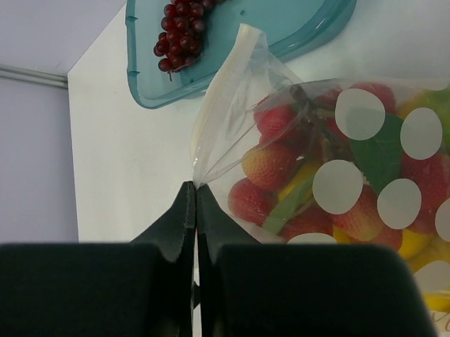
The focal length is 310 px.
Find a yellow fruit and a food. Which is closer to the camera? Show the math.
Yellow fruit: pixel (413, 241), depth ≈ 17.8 cm
Food: pixel (192, 4), depth ≈ 46.1 cm
Comparison: 17.8 < 46.1
Closer: yellow fruit
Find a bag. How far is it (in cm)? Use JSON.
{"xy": [336, 160], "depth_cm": 17.9}
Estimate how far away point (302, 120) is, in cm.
18.3
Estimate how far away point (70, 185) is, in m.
0.890
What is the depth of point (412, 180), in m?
0.178
